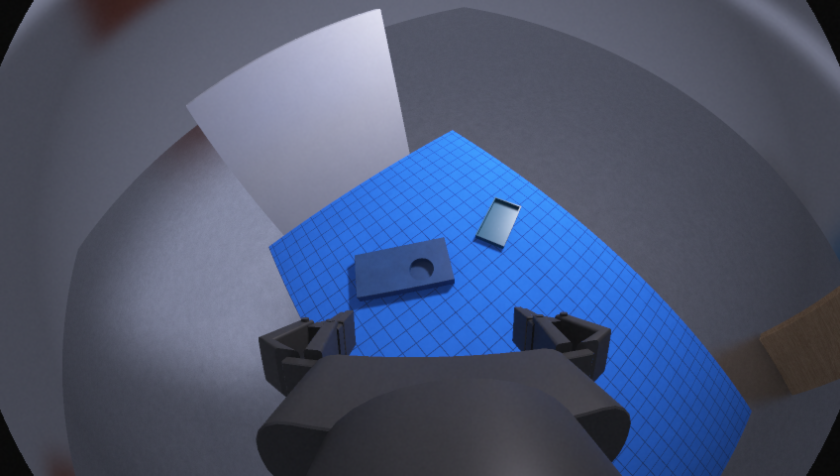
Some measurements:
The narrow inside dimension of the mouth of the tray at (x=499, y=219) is 5 centimeters.
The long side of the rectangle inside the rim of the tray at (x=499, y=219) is 9 centimeters.
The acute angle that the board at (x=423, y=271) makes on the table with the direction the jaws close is 9 deg.
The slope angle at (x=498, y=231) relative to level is 0 deg.
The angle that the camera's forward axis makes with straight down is 33 deg.
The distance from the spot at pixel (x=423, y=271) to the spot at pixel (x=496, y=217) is 17 centimeters.
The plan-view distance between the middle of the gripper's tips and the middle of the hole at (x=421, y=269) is 17 centimeters.
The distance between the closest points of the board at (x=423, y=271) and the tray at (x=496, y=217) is 6 centimeters.
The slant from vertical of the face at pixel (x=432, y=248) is 90 deg.
